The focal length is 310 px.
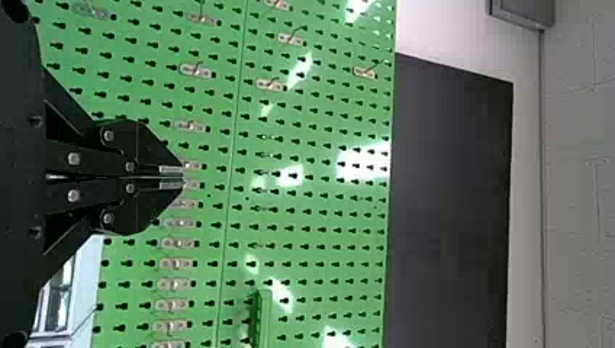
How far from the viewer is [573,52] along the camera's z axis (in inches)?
51.56

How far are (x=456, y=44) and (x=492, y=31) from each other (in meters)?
0.229

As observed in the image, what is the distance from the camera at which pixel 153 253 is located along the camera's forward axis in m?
0.758

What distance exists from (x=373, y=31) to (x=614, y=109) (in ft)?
3.190

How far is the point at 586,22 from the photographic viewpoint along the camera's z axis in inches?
50.35

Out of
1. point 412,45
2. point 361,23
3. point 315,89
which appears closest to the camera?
point 315,89

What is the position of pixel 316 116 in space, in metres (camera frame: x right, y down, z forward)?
(0.031, -0.176, 0.926)

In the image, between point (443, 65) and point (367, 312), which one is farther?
point (443, 65)

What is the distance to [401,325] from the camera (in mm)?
1054

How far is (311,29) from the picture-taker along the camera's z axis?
94.3cm

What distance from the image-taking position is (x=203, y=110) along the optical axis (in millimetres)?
824

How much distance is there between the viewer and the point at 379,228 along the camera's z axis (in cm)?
97.1

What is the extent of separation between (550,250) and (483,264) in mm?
388

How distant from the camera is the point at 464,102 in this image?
3.905ft

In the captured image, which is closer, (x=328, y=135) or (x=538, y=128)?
(x=328, y=135)

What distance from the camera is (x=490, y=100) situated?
1.235 meters

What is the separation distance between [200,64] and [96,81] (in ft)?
0.814

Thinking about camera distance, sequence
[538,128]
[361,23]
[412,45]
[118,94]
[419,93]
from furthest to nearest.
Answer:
[538,128]
[412,45]
[419,93]
[361,23]
[118,94]

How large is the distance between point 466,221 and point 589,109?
2.249 feet

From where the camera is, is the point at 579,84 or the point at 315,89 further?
the point at 579,84

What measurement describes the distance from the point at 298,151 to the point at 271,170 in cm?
9.5

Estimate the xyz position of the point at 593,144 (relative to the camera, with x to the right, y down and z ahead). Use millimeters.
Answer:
(1121, -125, 1210)

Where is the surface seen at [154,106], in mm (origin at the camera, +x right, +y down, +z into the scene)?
(-381, -175, 781)
